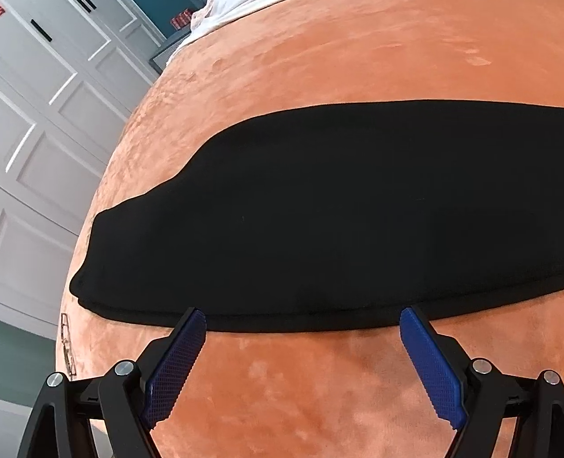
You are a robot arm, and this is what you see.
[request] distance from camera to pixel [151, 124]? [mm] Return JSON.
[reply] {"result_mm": 560}
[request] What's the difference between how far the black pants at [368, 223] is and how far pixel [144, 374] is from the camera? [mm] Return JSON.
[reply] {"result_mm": 128}
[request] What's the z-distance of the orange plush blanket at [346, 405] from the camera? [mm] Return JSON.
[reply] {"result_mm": 151}
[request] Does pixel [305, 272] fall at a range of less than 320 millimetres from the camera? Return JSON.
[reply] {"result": true}
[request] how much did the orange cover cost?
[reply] can't tell from the photo
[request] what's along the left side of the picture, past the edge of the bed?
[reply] it's a set of white paneled doors with dark handles.
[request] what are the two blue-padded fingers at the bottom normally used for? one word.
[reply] gripping
